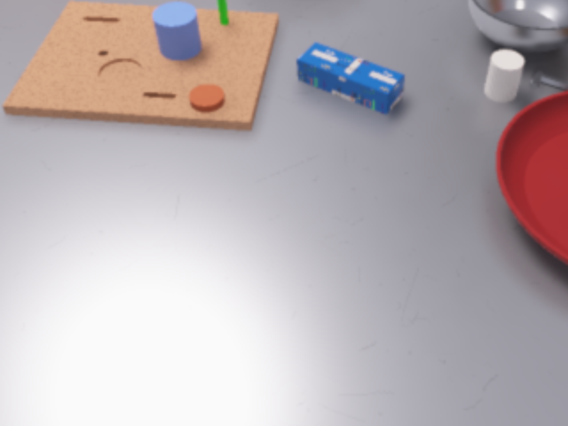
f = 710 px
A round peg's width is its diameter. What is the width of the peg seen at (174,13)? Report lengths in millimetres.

about 34 mm

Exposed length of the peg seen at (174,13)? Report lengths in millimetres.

about 32 mm

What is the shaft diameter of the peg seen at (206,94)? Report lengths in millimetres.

about 26 mm

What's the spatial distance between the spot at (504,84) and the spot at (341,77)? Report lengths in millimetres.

about 123 mm

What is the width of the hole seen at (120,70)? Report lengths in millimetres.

about 33 mm

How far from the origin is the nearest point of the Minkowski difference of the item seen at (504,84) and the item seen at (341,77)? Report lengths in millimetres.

about 65 mm

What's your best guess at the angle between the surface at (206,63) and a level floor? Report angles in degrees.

about 1 degree

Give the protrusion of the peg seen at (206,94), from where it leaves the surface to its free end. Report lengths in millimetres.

about 6 mm

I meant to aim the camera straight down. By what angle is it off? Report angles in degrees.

about 41 degrees

